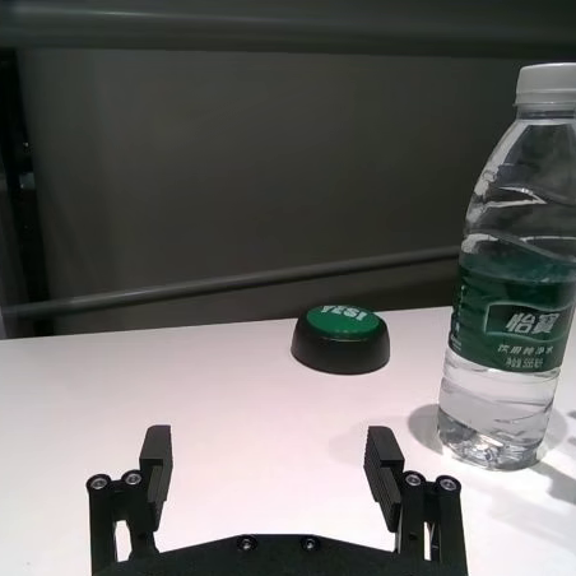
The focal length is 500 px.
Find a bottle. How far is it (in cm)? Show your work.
Location: (532, 209)
Edge pixels: (490, 468), (554, 64)
Size in pixels = √((554 - 490)² + (468 - 64)²) = 409 px
Physical size ≈ 22.2 cm
Depth = focal length × physical size / size in pixels = 500 × 22.2 / 409 = 27.1 cm
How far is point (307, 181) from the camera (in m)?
0.937
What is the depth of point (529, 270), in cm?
25.7
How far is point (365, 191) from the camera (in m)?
0.985
